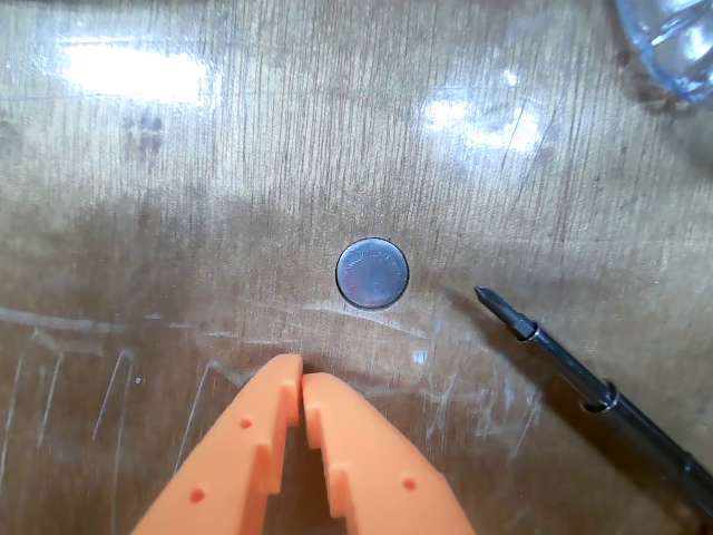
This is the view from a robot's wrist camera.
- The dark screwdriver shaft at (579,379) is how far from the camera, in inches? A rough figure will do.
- Roughly 6 inches
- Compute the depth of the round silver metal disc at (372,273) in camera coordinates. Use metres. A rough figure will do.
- Roughly 0.16 metres
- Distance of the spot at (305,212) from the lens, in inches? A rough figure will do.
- Roughly 6 inches
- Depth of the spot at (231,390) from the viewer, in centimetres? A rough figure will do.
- Roughly 16 centimetres
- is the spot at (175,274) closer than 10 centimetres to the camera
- Nope
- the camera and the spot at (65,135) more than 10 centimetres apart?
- Yep
